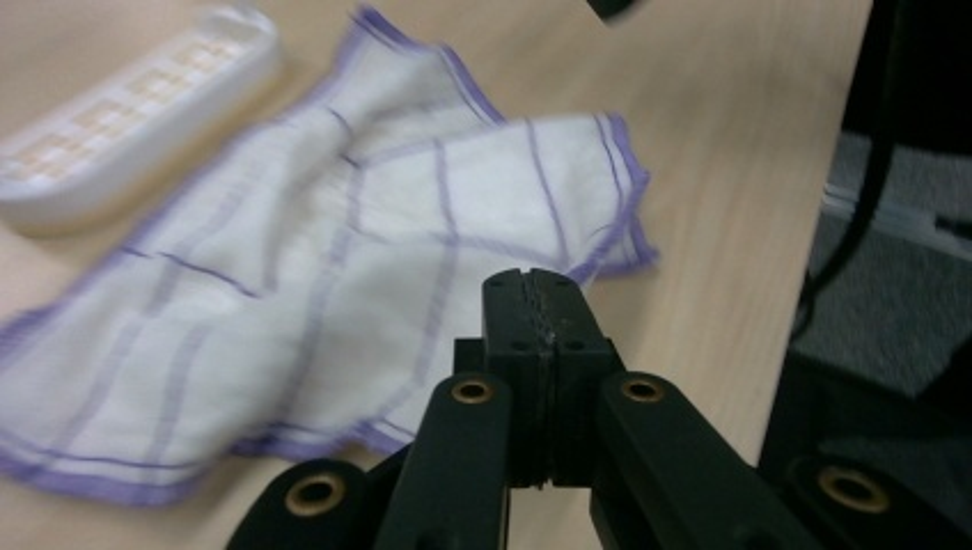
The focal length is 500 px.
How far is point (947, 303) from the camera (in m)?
0.958
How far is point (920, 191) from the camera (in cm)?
113.7
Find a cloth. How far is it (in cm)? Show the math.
Location: (248, 338)
Edges: (33, 484), (527, 120)
Size in pixels = √((527 - 33)² + (484 - 120)²) = 614 px
Physical size ≈ 23.7 cm
Distance = focal length · physical size / size in pixels = 500 · 23.7 / 614 = 19.3 cm
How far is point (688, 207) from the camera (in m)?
0.236
